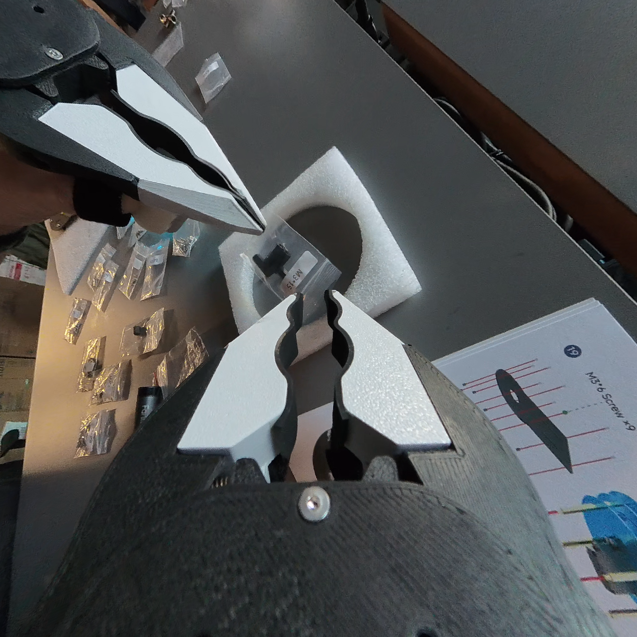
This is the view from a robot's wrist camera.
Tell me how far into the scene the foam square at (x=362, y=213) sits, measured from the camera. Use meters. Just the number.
0.156

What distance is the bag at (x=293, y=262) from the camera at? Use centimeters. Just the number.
17.1

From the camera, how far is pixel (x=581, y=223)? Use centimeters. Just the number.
12.3

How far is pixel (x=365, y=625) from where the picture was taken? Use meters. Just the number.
0.038

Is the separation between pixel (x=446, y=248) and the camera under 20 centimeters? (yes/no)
Yes.

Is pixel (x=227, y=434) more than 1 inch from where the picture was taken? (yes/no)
Yes.

